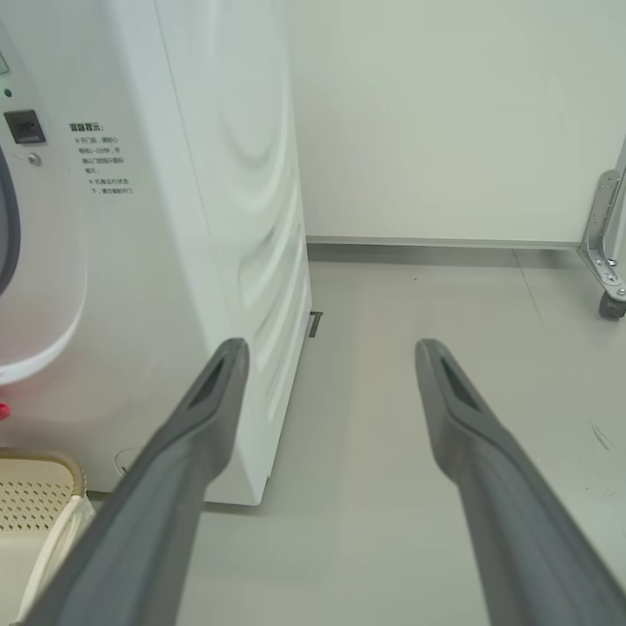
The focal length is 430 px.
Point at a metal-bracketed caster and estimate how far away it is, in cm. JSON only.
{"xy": [617, 296], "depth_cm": 77.2}
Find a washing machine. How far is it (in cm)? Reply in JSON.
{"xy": [57, 133], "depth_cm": 26.8}
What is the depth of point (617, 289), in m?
0.789
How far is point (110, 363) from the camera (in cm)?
39.5
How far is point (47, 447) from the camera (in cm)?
50.2
